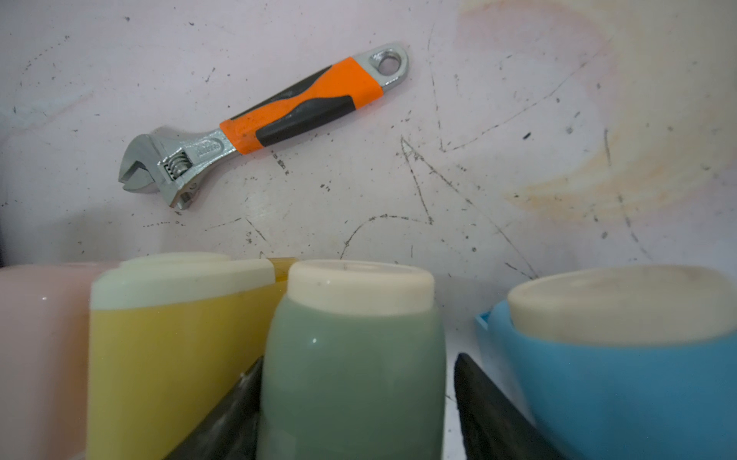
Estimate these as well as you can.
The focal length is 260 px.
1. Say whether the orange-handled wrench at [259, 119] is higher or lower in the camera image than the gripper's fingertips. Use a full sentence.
In the camera image, the orange-handled wrench at [259, 119] appears higher than the gripper's fingertips.
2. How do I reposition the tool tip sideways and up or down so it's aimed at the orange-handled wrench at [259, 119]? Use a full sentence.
Move the gripper 6.3 cm to the left and 7.0 cm up.
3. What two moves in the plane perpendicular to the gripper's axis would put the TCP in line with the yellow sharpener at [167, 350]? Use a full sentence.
Move 5.9 cm to the left and 2.1 cm up to align with the yellow sharpener at [167, 350].
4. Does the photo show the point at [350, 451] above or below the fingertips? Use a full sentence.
The point at [350, 451] appears below the fingertips in the photo.
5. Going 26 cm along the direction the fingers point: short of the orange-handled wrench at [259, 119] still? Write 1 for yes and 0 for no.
0
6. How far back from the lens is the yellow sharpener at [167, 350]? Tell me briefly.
I'd say 7.7 cm.
